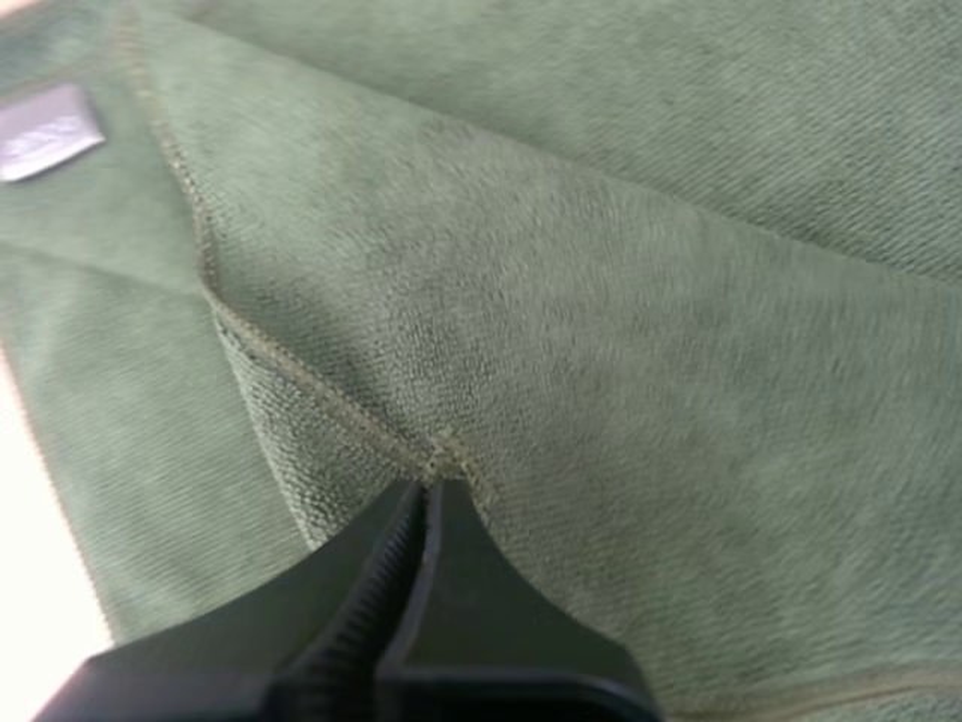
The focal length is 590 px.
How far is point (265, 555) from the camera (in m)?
0.180
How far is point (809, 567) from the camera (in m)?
0.177
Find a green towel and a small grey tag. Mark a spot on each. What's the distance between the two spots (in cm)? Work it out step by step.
Green towel: pixel (612, 262), depth ≈ 19.3 cm
Small grey tag: pixel (48, 128), depth ≈ 19.6 cm
Difference in the image plane ≈ 19.6 cm
Depth difference = 19.6 − 19.3 = 0.3 cm
Distance = √(difference in the image plane² + depth difference²) = √(19.6² + 0.3²) = 19.6 cm
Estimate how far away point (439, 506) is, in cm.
12.7
